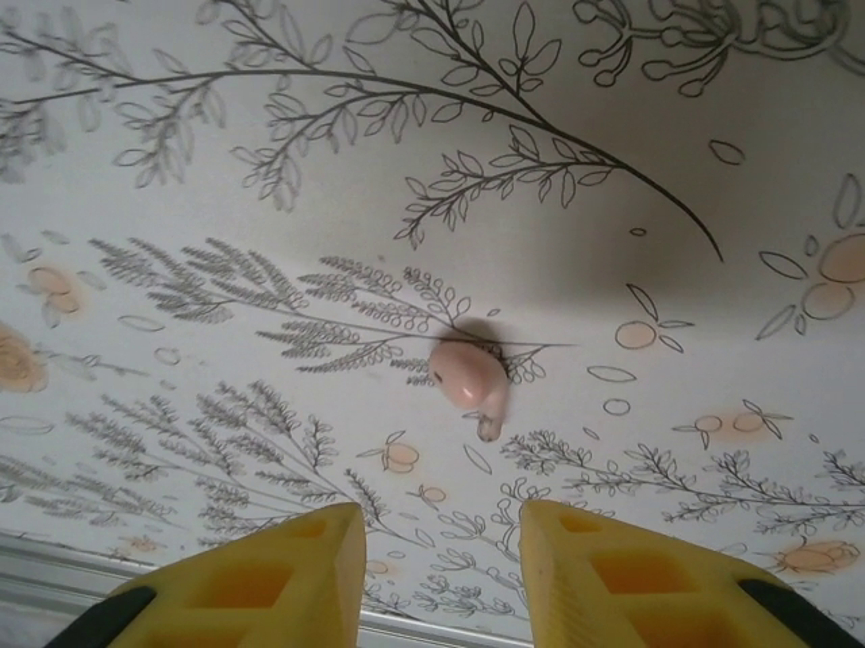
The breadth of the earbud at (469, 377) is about 1.4 centimetres.
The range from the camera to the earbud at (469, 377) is 11.7 centimetres.
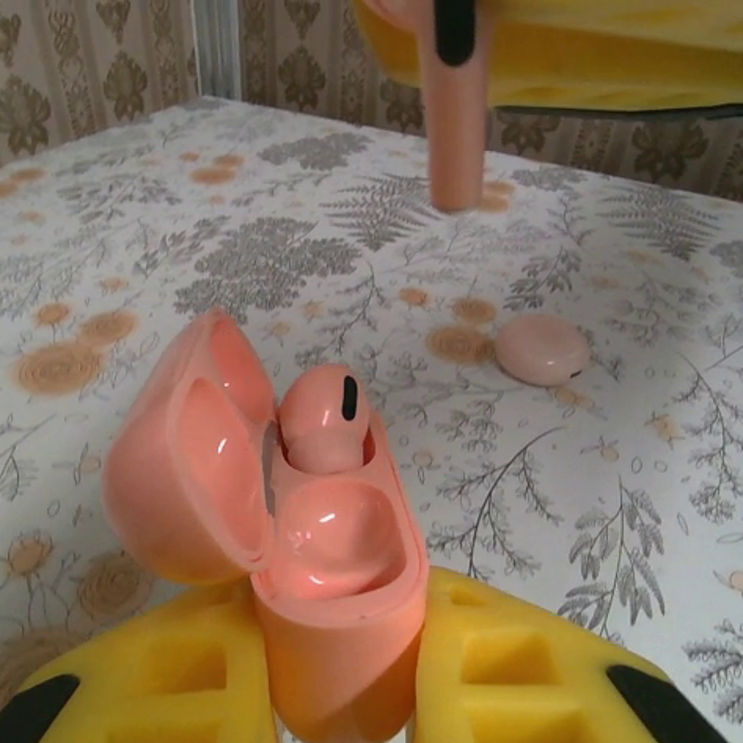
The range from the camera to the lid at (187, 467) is 6.1 centimetres.
